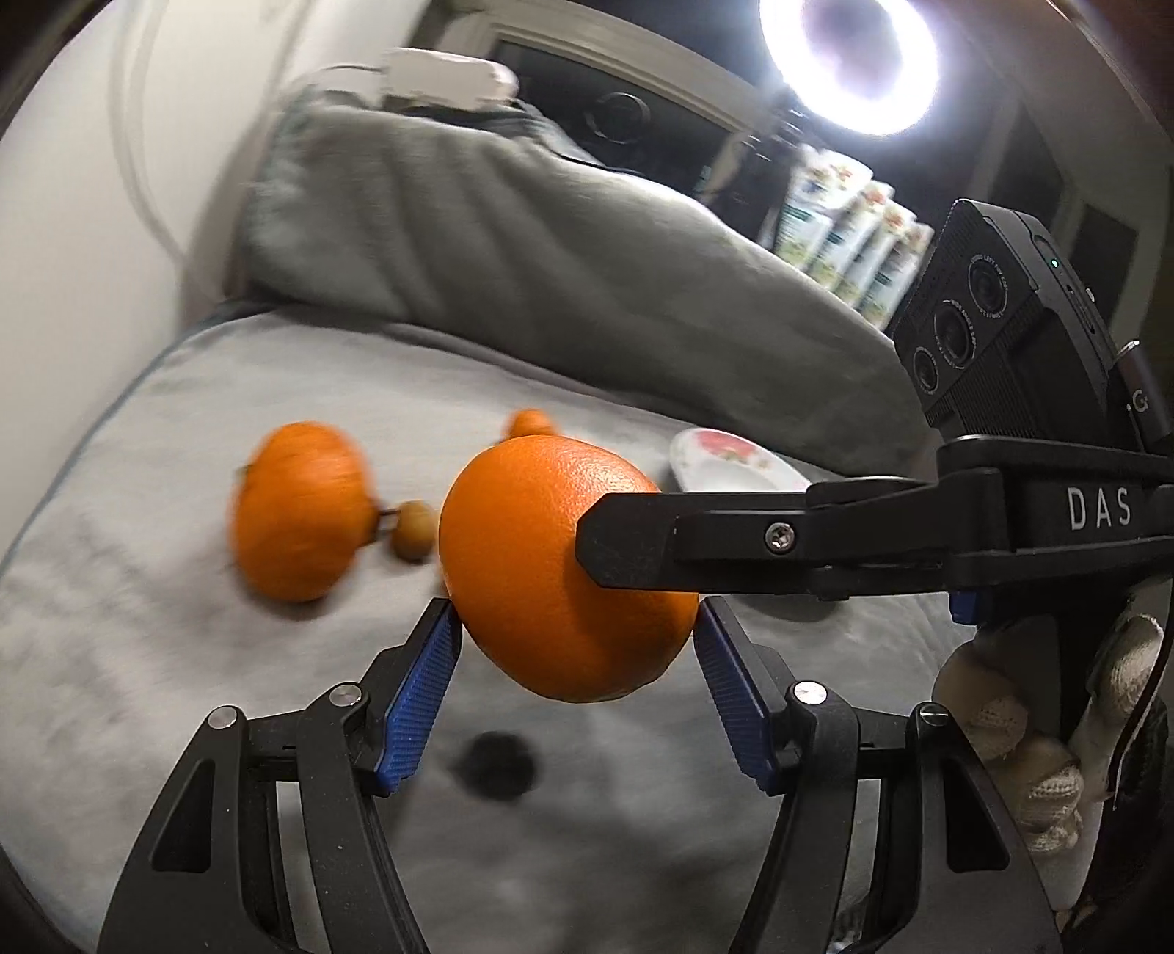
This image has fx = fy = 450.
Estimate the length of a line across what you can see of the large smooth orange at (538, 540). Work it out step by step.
Actual size ~ 6.9 cm
Opposite edges: (463, 470), (670, 664)
Size in the image = sqrt((670 - 463)**2 + (664 - 470)**2) = 284 px
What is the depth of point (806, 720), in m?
0.07
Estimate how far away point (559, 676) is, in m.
0.09
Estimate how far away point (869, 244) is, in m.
0.51
